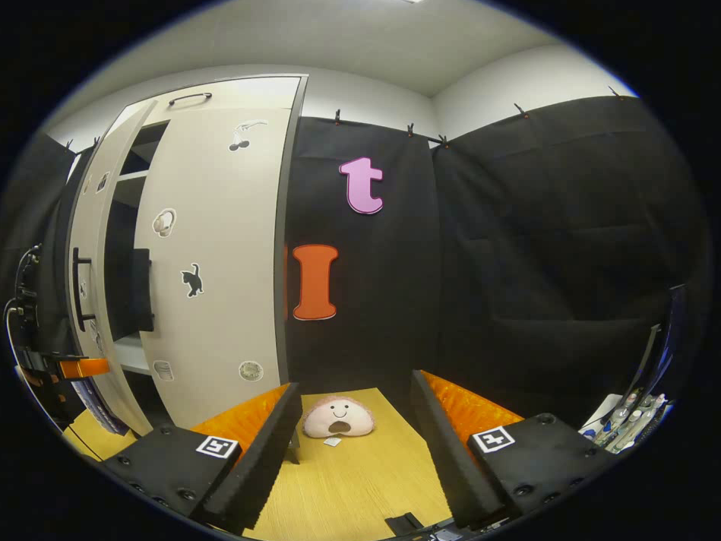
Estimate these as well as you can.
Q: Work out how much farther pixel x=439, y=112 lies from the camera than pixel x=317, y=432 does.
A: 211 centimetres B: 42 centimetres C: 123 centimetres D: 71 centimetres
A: D
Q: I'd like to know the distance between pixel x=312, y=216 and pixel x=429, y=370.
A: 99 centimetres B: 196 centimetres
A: A
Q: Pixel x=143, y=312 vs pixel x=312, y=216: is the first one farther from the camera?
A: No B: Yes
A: A
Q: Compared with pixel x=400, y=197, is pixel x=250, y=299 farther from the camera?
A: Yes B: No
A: B
